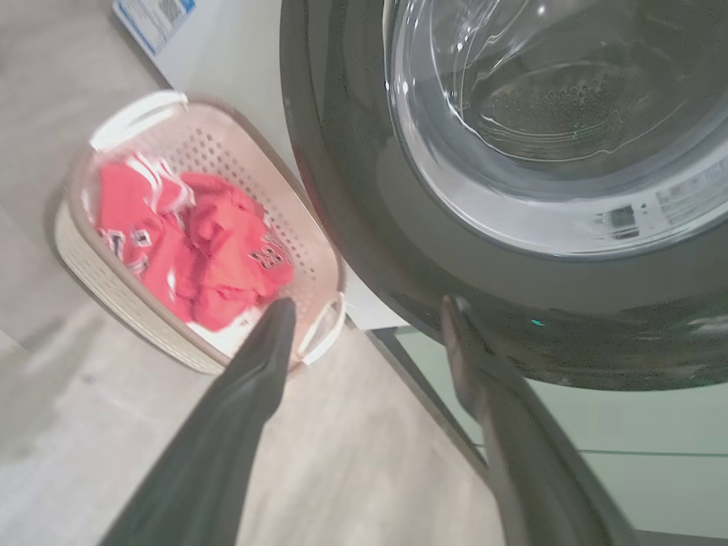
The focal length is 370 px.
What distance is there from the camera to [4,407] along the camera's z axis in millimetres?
346

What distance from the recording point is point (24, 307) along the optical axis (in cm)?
37.5

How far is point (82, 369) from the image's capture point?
405 mm

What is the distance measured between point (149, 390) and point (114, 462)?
0.085 metres

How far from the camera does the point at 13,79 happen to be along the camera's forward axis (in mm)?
402

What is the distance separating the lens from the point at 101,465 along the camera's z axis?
0.399 meters

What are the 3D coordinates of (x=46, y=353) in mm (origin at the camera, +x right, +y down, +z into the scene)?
(-327, 83, 382)

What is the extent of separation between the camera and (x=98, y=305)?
42.6 centimetres

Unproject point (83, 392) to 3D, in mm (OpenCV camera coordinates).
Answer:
(-304, 130, 402)

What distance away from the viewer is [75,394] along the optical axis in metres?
0.395

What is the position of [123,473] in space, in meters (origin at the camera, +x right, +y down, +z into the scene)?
(-0.273, 0.228, 0.414)

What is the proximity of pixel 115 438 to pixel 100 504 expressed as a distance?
6.8 cm

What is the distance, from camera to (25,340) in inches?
14.55

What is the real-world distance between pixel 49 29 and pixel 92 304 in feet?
1.072

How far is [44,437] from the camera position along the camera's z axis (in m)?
0.365
